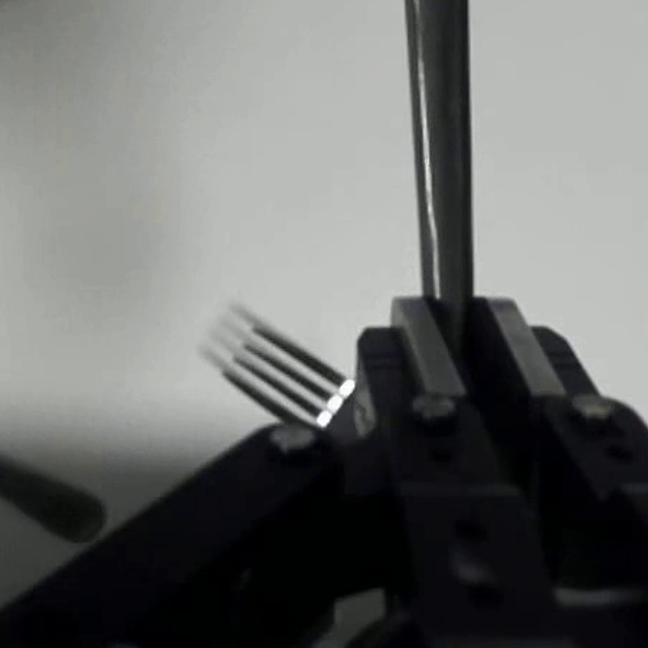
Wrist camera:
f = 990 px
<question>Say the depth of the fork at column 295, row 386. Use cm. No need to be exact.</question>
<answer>Around 33 centimetres</answer>
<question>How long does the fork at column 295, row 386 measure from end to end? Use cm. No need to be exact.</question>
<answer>Around 5 centimetres</answer>
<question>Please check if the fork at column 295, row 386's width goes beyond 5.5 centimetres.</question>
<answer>No</answer>
